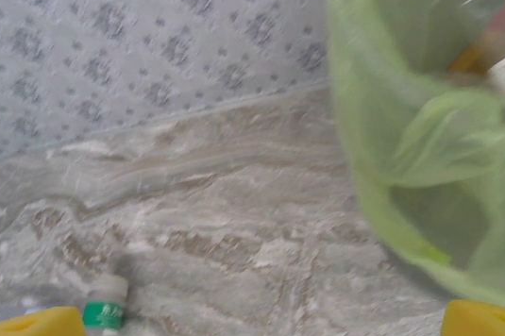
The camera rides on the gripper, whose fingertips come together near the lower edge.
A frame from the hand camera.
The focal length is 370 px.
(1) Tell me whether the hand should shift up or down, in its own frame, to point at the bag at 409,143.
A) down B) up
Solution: B)
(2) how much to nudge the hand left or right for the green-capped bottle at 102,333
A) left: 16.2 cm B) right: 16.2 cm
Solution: A)
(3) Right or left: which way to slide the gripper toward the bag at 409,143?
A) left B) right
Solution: B)
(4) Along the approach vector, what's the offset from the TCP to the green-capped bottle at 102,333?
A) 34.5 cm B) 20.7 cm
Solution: B)
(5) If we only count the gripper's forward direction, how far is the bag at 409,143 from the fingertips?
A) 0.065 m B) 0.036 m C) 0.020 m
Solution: A)
